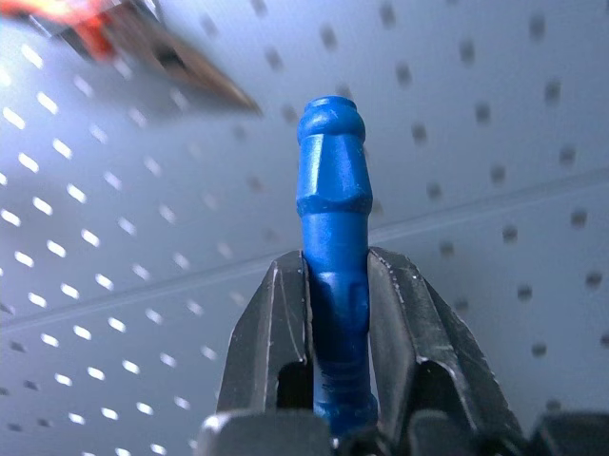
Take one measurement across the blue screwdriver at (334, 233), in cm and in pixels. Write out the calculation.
Actual span ~ 8.7 cm
Edges: (332, 96), (339, 434)
Apparent span = sqrt((339 - 332)**2 + (434 - 96)**2) = 338 px
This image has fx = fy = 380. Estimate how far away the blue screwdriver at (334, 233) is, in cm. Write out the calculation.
Depth = focal length * actual span / apparent span = 380 * 8.7 / 338 = 9.8 cm
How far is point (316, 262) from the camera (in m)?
0.092
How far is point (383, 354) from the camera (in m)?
0.076
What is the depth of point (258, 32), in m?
0.154
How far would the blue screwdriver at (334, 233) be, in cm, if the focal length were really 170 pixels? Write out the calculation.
Depth = focal length * actual span / apparent span = 170 * 8.7 / 338 = 4.4 cm
